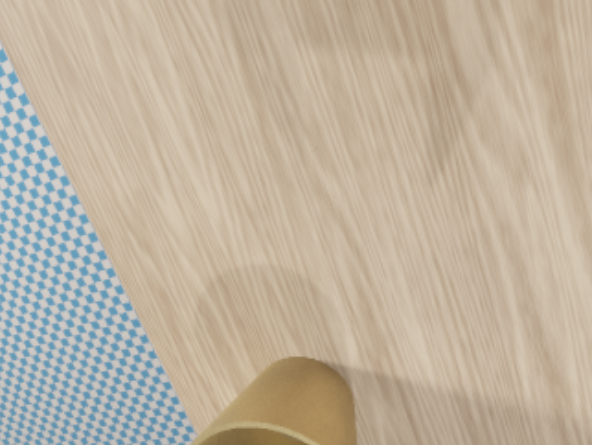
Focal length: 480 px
Prompt: From the camera's viewpoint, is pixel 127,214 closer in than pixel 339,113?
[A] Yes [B] No
Response: [B] No

Prompt: From the camera's viewpoint, is pixel 32,370 closer in than pixel 342,254?
[A] Yes [B] No
Response: [B] No

Prompt: Compute the depth of pixel 103,68 in camera coordinates.
[A] 0.264 meters [B] 0.555 meters
Response: [A] 0.264 meters

Prompt: Measure pixel 127,214 to pixel 230,225, straight line.
[A] 0.192 meters [B] 0.063 meters [C] 0.036 meters [D] 0.110 meters
Response: [B] 0.063 meters

